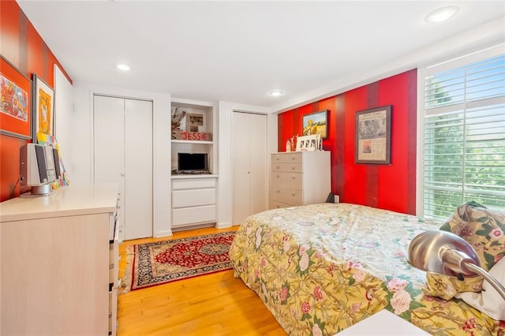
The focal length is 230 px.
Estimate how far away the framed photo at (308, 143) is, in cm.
357.8
